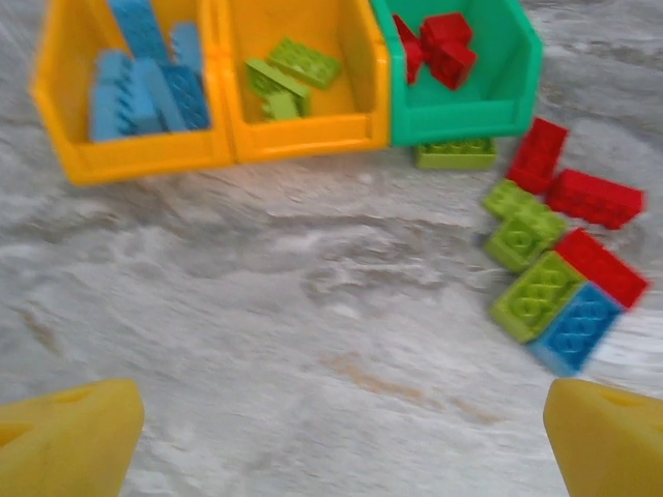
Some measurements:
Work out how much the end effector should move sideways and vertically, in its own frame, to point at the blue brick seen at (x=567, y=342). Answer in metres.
0.153 m right, then 0.102 m down
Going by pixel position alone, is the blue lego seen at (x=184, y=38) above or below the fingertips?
Above
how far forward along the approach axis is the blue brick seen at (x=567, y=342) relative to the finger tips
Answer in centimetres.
About 15.2 cm
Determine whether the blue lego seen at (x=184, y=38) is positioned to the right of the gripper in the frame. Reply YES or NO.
NO
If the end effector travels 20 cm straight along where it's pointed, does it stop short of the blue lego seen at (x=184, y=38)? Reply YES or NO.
YES
